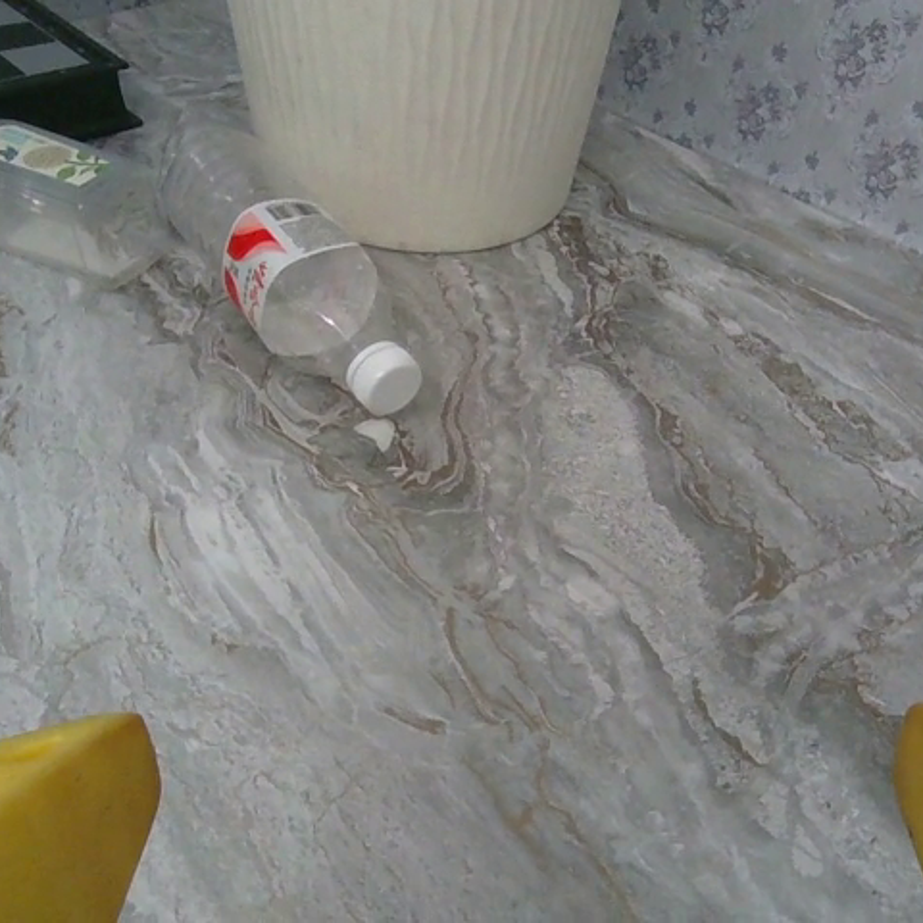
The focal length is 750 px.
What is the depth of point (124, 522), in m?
0.320
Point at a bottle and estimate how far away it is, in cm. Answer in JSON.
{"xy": [300, 279], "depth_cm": 35.6}
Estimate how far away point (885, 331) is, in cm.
48.9
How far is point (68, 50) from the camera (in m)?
0.510
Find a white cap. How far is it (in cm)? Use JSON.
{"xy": [383, 375], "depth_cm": 33.7}
